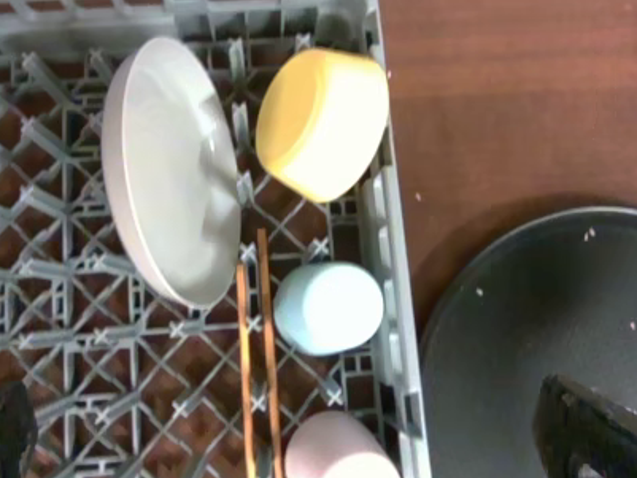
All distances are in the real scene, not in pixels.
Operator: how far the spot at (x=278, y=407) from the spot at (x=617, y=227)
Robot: 34.5 centimetres
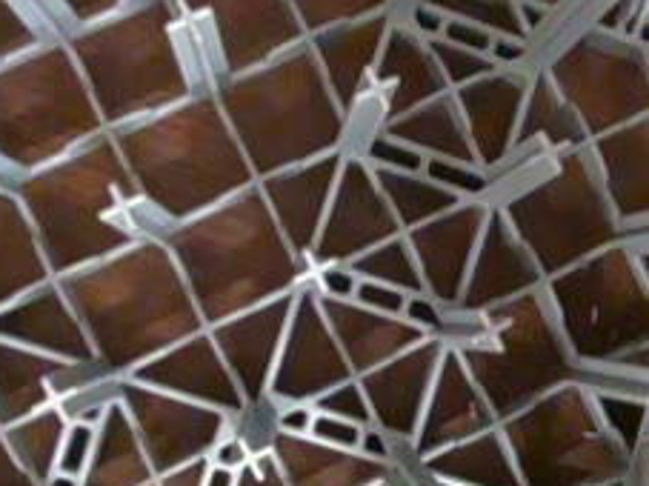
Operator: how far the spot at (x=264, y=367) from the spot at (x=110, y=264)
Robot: 6.5 centimetres
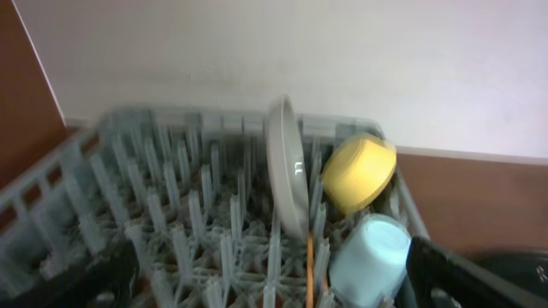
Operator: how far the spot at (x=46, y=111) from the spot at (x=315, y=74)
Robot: 58.6 centimetres
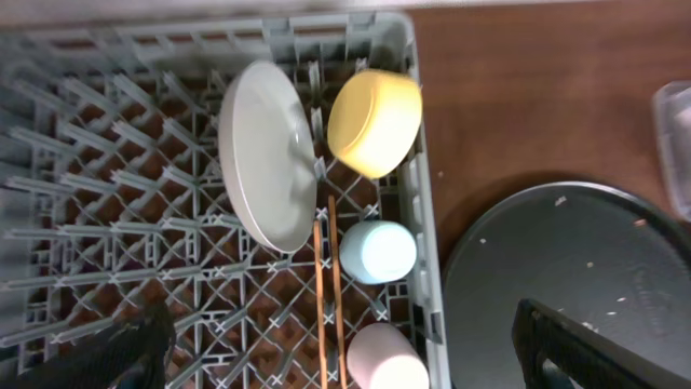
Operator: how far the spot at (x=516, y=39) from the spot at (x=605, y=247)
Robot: 30.6 centimetres
